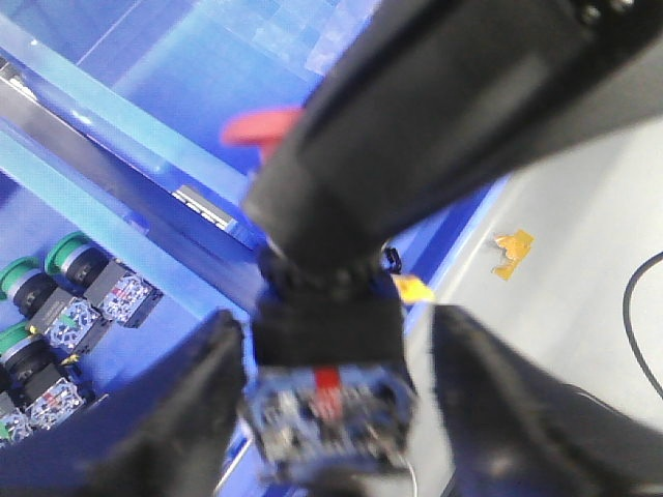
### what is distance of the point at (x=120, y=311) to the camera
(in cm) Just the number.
36.1

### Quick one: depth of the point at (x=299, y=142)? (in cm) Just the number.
8.5

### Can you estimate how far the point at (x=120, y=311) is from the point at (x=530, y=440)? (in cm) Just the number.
33.8

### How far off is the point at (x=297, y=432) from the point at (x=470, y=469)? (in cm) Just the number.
5.4

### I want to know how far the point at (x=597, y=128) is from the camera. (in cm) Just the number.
7.7

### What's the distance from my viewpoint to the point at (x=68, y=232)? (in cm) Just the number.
40.6

